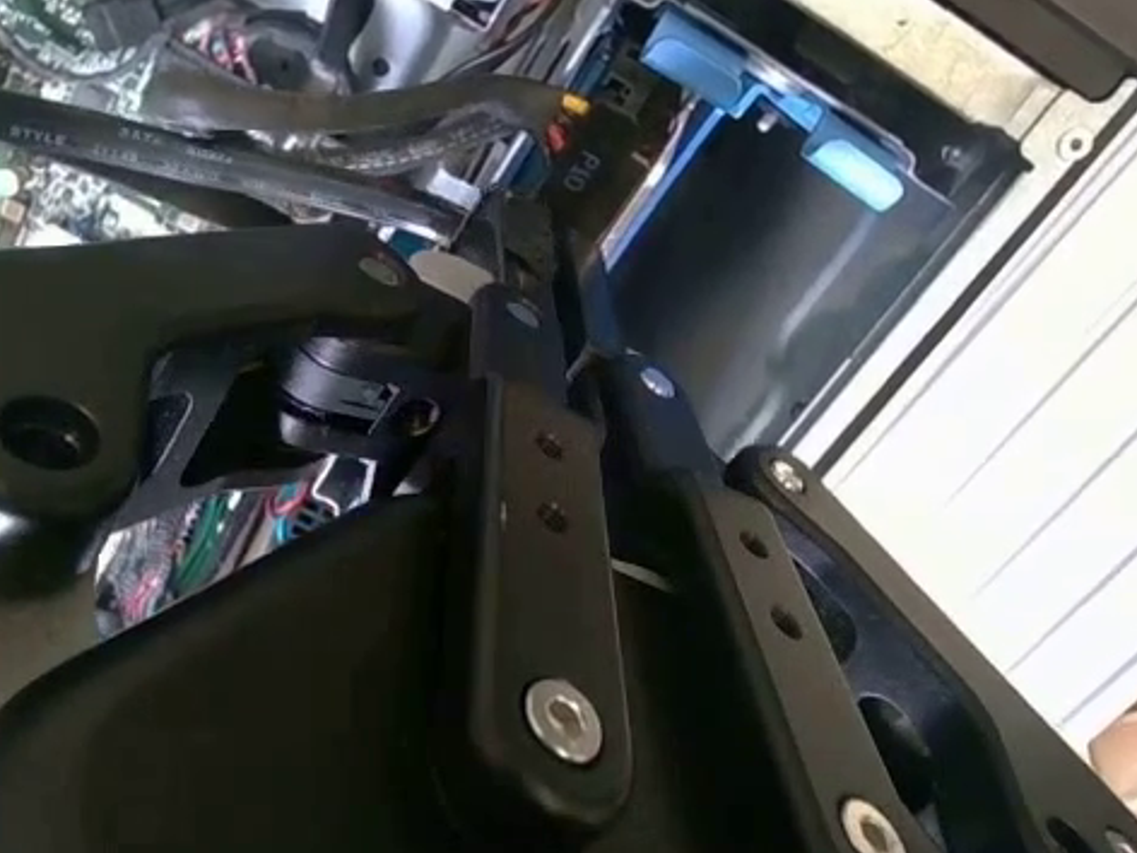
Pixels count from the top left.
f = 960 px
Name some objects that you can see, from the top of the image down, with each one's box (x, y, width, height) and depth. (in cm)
blue drive bracket: [641, 7, 272, 207], 14.7 cm
black cable: [311, 113, 207, 63], 15.8 cm

